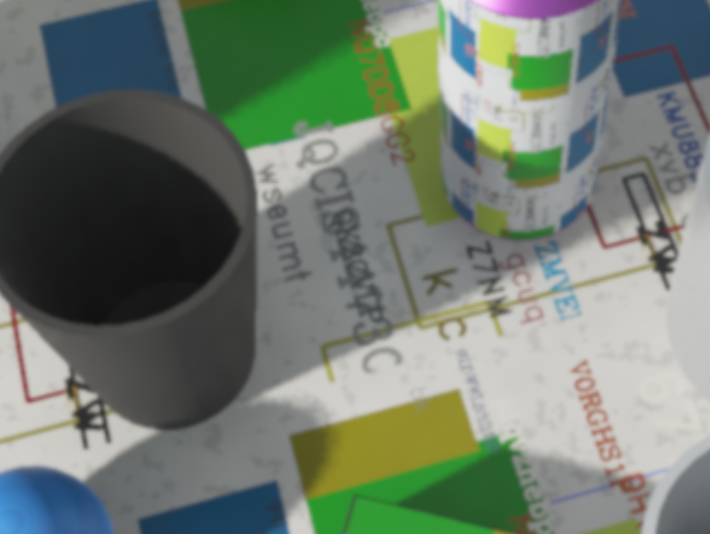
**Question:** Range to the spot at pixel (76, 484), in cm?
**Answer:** Approx. 46.1 cm.

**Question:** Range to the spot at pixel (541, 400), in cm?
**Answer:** Approx. 50.2 cm.

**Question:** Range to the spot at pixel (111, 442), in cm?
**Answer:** Approx. 50.5 cm.

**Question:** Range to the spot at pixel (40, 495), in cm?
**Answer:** Approx. 45.0 cm.

